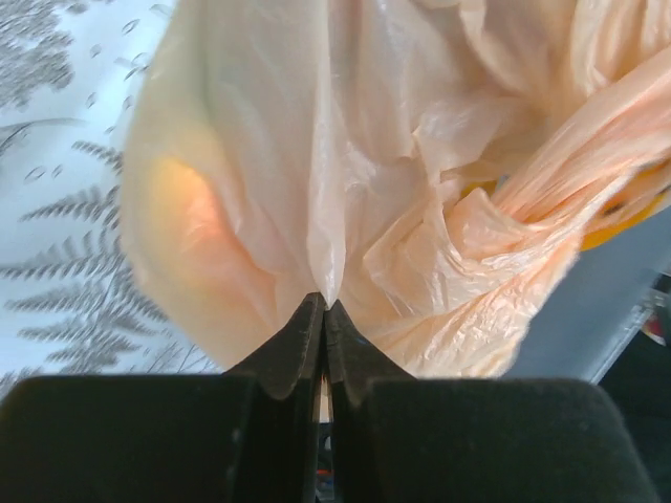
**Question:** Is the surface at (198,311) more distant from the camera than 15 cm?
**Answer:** yes

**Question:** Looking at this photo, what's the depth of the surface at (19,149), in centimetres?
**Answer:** I'd say 18.3 cm.

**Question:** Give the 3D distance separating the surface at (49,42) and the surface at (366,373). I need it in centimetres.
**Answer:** Roughly 19.5 cm.

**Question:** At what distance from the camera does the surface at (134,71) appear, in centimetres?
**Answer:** Its depth is about 19.4 cm.

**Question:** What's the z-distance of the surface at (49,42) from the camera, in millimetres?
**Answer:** 174 mm.

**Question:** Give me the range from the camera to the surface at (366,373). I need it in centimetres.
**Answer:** 7.9 cm from the camera.

